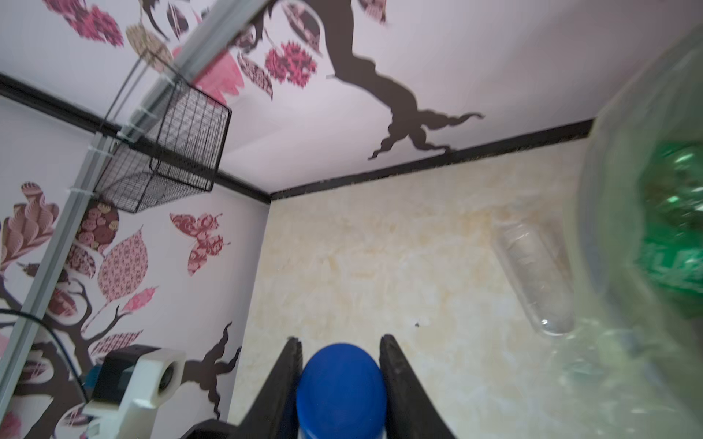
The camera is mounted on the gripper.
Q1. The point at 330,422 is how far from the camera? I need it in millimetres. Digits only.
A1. 68

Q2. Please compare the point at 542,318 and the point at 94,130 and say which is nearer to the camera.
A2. point at 542,318

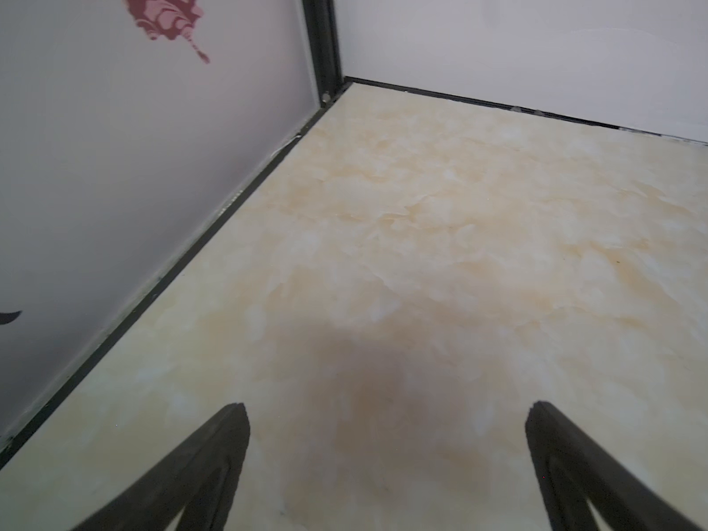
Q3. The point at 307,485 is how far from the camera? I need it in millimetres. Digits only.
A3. 156

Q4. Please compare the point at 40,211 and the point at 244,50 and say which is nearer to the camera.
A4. point at 40,211

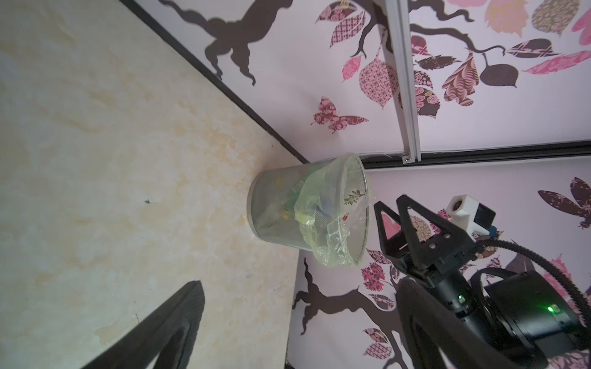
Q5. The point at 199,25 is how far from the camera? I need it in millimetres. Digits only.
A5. 431

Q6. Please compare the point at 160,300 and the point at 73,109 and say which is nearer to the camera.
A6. point at 73,109

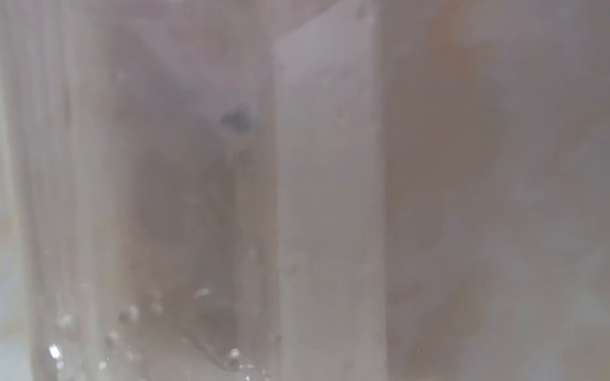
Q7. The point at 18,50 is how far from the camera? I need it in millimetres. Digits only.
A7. 112

